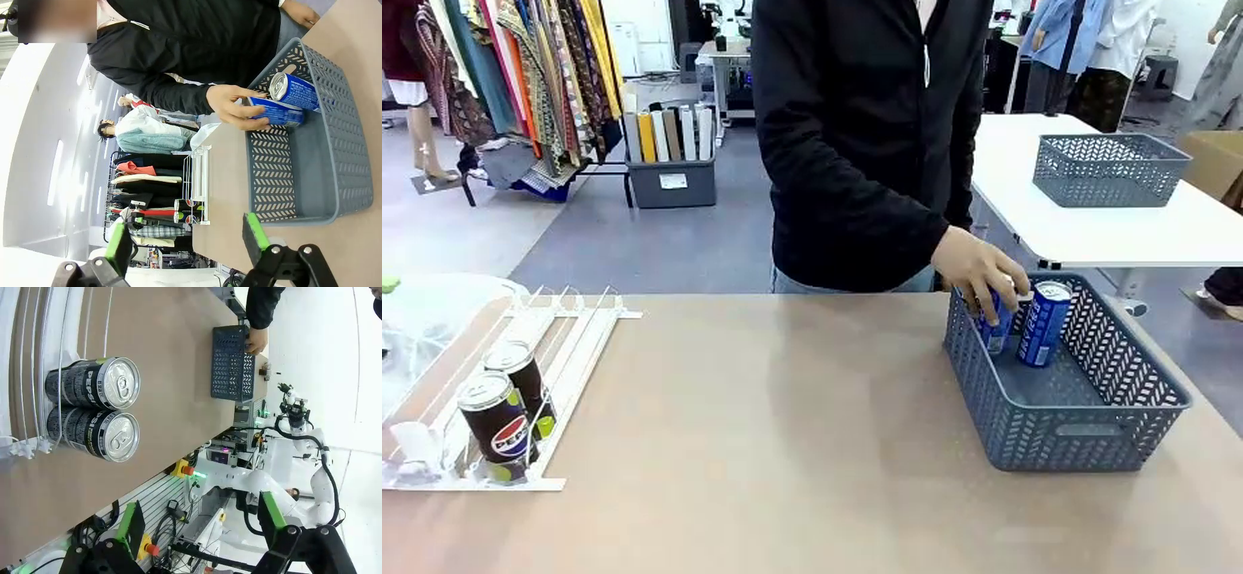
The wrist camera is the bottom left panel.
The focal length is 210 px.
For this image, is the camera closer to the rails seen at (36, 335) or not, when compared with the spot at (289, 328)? yes
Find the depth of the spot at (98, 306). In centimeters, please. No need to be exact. 30
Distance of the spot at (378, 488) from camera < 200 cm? no
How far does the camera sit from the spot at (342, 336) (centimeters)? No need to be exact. 331
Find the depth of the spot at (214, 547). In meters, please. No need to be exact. 1.19
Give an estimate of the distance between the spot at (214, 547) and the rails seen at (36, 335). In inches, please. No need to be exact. 51
